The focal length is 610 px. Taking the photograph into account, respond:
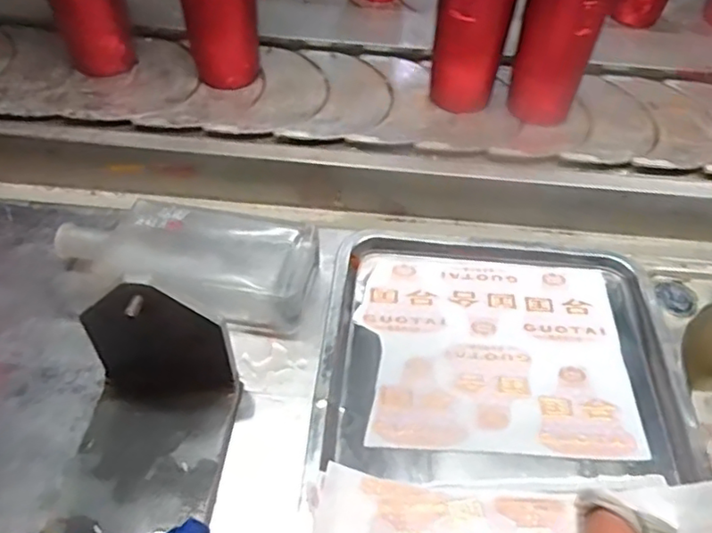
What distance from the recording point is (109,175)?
674mm

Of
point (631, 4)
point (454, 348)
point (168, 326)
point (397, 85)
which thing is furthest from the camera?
point (631, 4)

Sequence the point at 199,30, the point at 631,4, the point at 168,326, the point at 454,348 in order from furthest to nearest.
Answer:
the point at 631,4 > the point at 199,30 > the point at 454,348 > the point at 168,326

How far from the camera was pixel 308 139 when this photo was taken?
648 mm

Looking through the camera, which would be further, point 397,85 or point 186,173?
point 397,85

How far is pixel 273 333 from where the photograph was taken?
0.520 m

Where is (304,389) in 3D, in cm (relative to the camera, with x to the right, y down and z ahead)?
(-4.0, 9.7, 49.3)

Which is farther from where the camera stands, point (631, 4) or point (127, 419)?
point (631, 4)

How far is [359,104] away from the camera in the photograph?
0.697 meters

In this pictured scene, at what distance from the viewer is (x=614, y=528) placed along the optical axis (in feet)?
0.951

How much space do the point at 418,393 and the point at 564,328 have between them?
0.476 feet

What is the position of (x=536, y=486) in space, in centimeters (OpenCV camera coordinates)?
(12.9, 15.6, 44.2)

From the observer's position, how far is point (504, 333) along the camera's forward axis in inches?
20.60

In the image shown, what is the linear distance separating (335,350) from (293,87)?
0.357m

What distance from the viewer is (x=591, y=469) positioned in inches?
17.73

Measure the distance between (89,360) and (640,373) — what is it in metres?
0.449

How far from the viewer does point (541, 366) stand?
50.3 cm

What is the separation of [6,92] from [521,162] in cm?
58.9

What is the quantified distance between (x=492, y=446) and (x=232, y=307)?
232mm

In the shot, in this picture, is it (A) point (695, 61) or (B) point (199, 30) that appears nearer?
(B) point (199, 30)

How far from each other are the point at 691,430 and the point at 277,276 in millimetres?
344

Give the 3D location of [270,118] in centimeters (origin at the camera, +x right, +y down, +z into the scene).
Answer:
(-9.5, -16.7, 67.6)

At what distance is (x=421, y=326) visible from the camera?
529mm
